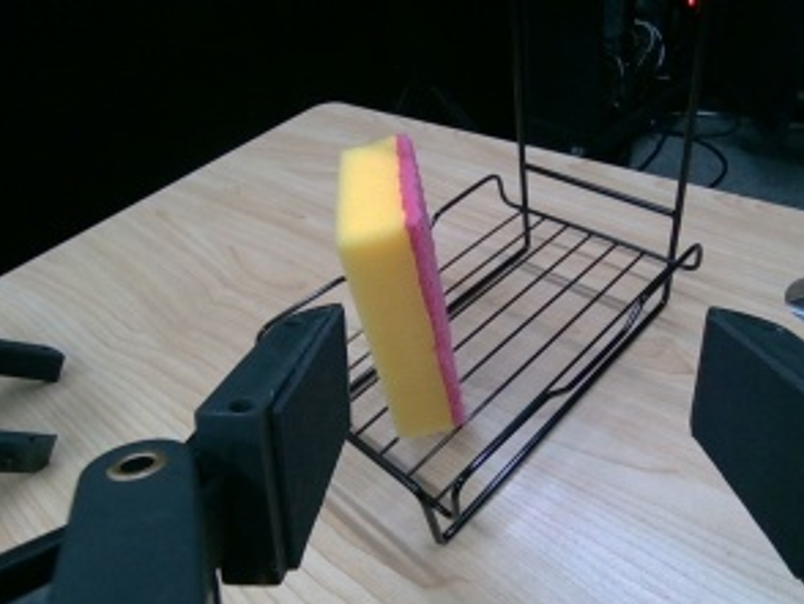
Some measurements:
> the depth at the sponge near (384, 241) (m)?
Roughly 0.193 metres.
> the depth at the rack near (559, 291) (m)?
Roughly 0.379 metres.
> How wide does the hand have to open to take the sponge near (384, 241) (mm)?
Around 30 millimetres, I'd say.
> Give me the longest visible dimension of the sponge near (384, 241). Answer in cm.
I'd put the sponge near (384, 241) at 12.3 centimetres.
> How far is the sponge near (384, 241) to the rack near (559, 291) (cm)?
I get 20.4 centimetres.
